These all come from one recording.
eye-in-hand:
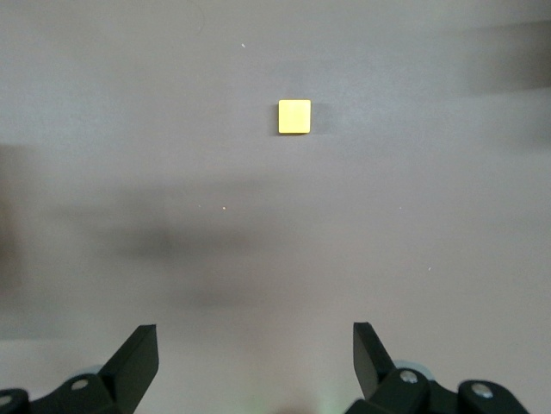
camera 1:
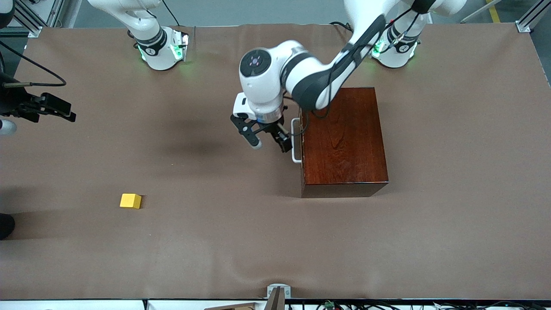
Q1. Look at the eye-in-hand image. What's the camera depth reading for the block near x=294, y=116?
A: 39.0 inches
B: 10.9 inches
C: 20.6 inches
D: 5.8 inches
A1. C: 20.6 inches

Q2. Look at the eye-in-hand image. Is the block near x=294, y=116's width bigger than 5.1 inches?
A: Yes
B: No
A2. B: No

